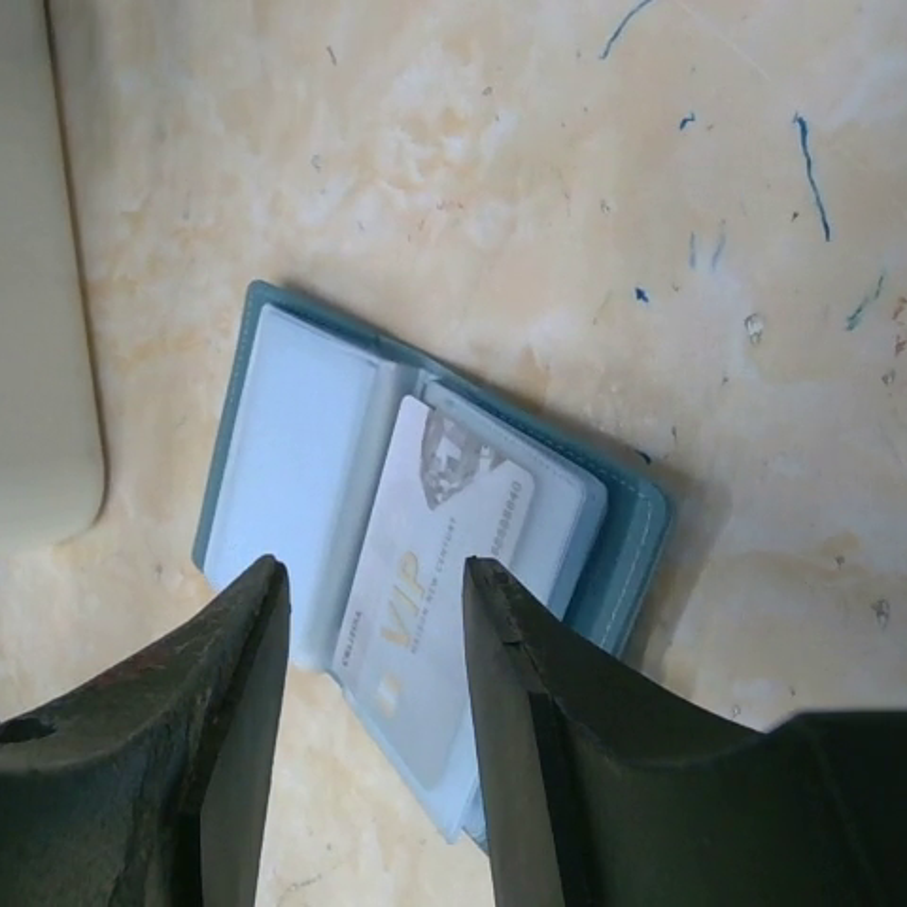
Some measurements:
1. How far apart are the fingertips and the silvery credit card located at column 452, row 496? Measure in millimetres. Leave out the unit.
50
